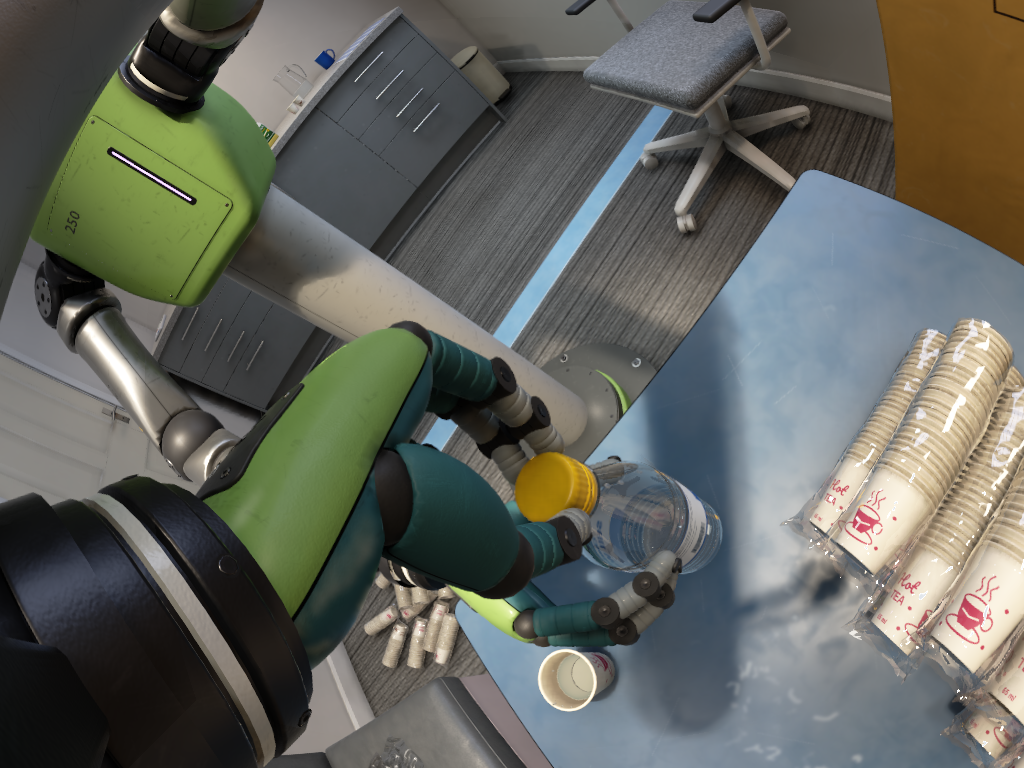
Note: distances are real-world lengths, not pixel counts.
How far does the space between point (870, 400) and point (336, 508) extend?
372 mm

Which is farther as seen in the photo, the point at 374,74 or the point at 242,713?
the point at 374,74

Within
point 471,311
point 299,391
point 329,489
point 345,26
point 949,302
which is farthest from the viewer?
point 345,26

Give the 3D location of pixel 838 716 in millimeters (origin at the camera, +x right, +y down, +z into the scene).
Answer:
(230, 234, 212)

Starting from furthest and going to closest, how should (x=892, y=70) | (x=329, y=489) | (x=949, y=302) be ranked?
(x=892, y=70) → (x=949, y=302) → (x=329, y=489)

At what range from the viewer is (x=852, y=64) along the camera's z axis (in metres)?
0.932

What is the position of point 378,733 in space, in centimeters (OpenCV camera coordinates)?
(-29.2, 76.6, 79.5)

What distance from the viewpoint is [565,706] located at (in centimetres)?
29.6

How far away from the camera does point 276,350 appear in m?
2.361

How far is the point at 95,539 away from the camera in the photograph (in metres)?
0.043

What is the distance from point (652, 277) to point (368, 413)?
4.599ft

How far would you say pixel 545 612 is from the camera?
0.762ft

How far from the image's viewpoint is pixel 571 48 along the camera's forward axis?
6.518 ft

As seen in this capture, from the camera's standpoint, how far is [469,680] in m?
0.860

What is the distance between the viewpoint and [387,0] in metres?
2.058

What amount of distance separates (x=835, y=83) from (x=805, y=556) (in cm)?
160.5

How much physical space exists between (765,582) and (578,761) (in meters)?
0.222

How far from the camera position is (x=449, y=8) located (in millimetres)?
2243

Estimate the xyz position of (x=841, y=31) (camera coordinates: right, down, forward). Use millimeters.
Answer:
(976, -1044, 853)

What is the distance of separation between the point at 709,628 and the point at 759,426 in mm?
165

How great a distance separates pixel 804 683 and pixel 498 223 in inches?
78.40

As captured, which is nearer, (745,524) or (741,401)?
(745,524)

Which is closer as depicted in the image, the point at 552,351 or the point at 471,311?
the point at 552,351
